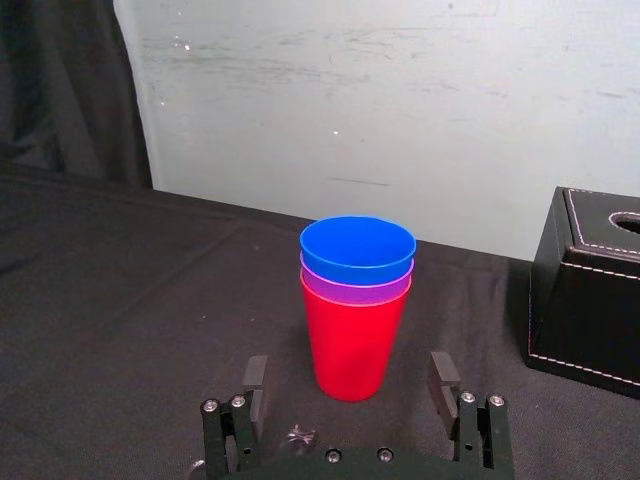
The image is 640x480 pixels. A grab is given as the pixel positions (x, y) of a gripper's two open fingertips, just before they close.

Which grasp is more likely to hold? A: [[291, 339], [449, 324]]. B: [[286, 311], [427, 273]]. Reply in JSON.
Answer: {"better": "B", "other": "slips"}

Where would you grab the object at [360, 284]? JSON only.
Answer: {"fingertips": [[282, 274], [427, 285]]}

